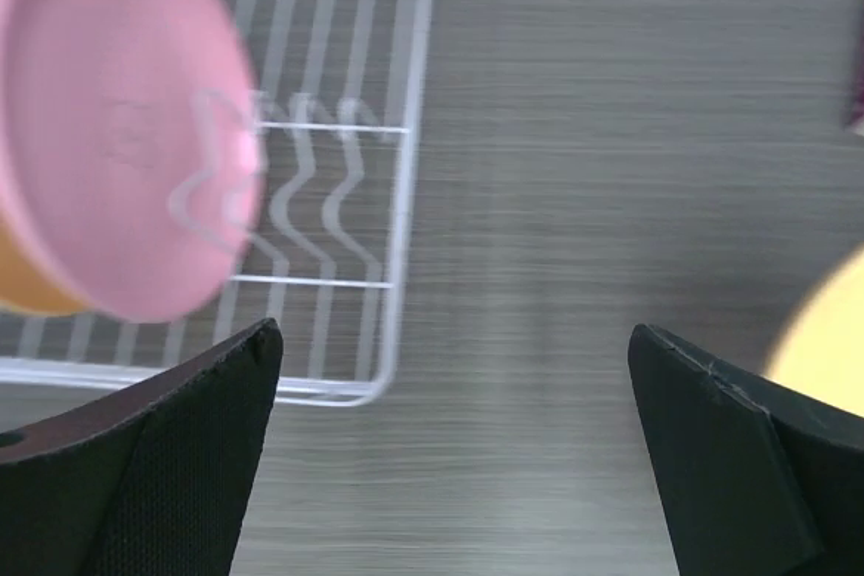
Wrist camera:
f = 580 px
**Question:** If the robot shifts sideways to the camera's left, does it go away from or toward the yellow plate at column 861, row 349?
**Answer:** Away from.

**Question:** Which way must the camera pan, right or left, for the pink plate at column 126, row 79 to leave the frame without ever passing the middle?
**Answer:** Right.

